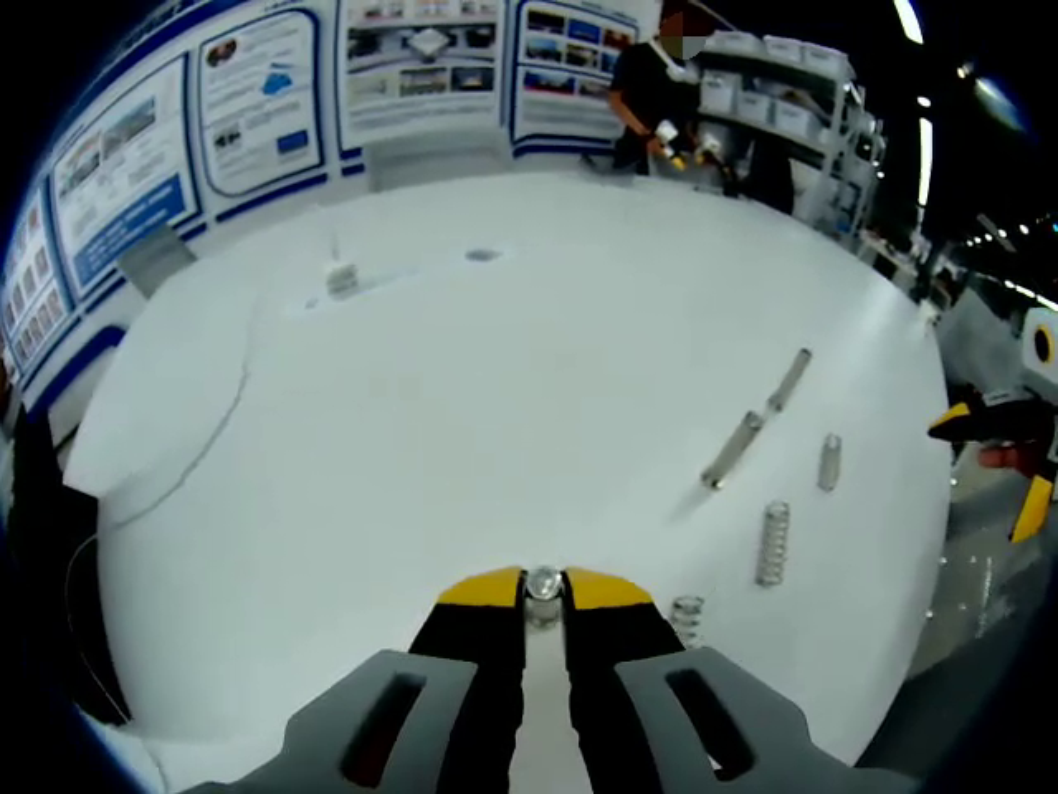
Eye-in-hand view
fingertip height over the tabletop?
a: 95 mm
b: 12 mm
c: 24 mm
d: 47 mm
d: 47 mm
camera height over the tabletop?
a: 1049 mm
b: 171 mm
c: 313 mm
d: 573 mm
b: 171 mm
